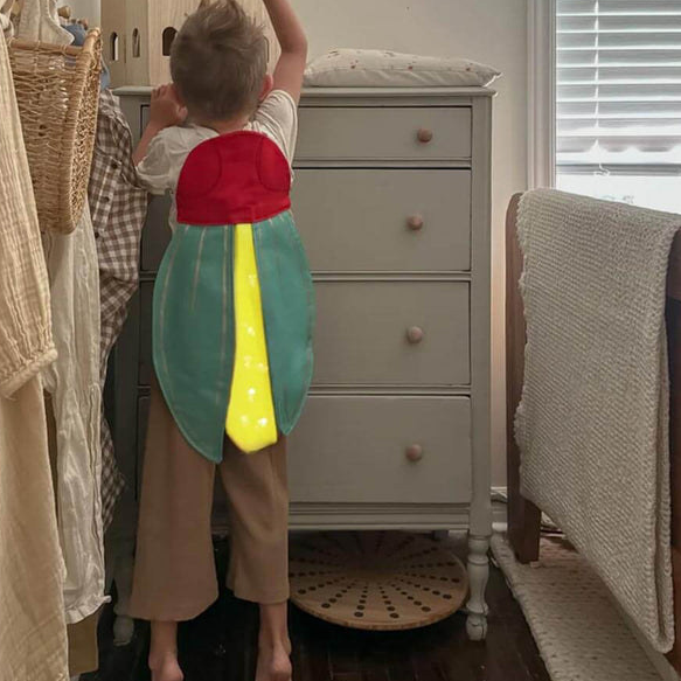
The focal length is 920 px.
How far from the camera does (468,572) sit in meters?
1.97

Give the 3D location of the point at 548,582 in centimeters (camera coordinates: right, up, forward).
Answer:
(48, -56, 215)

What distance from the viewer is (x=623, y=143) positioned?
2453 millimetres

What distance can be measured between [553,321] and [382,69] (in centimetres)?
61

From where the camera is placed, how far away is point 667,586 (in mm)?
1372

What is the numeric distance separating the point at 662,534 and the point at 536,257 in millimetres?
756

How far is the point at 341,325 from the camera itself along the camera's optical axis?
1860 millimetres

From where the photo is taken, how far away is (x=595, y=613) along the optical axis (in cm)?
200

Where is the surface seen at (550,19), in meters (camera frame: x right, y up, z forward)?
(0.54, 0.83, 2.38)

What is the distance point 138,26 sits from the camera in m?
1.90

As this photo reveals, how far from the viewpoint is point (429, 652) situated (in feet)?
6.17

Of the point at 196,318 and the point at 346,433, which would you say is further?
the point at 346,433

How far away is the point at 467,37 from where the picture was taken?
94.6 inches

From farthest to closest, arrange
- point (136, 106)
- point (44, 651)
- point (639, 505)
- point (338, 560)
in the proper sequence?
point (338, 560) → point (136, 106) → point (639, 505) → point (44, 651)

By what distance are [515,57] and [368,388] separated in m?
1.07

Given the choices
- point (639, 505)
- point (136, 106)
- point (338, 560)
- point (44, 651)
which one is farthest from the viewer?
point (338, 560)

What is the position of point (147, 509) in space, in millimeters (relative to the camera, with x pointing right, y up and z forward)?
(-345, -303, 1650)

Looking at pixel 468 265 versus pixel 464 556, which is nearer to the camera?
pixel 468 265

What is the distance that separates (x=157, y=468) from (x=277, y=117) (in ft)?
2.18

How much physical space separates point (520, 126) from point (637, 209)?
0.98 m

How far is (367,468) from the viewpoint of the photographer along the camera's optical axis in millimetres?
1882

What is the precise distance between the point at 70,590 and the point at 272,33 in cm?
132
